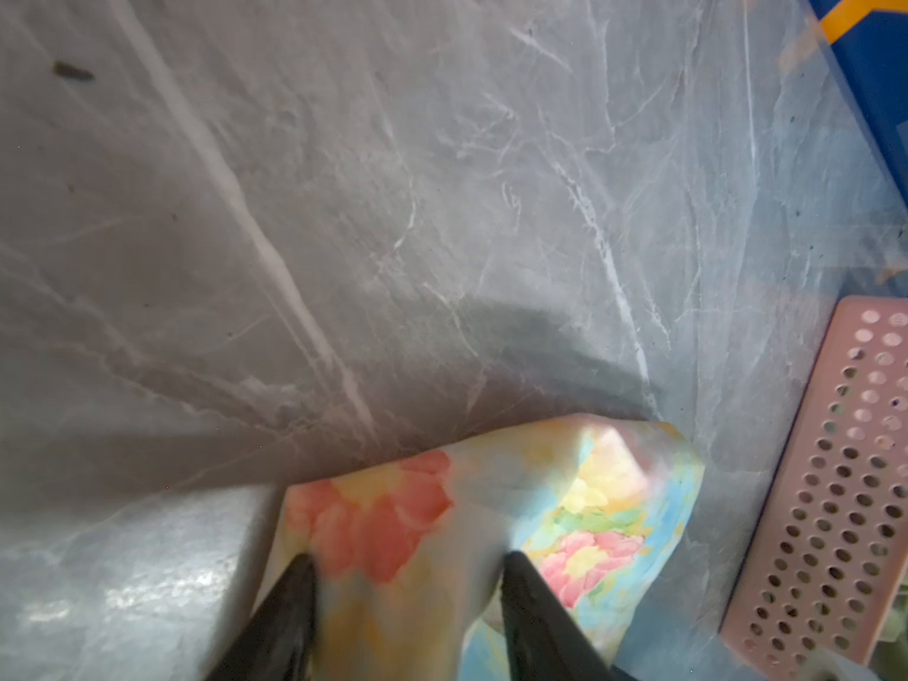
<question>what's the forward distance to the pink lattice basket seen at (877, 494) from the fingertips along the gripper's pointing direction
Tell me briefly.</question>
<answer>About 15.8 cm along the axis.</answer>
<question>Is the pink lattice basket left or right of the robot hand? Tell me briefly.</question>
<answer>Pretty sure it's right.</answer>
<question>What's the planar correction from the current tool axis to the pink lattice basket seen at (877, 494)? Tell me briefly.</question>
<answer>Shift 35.8 cm to the right and 14.1 cm down.</answer>
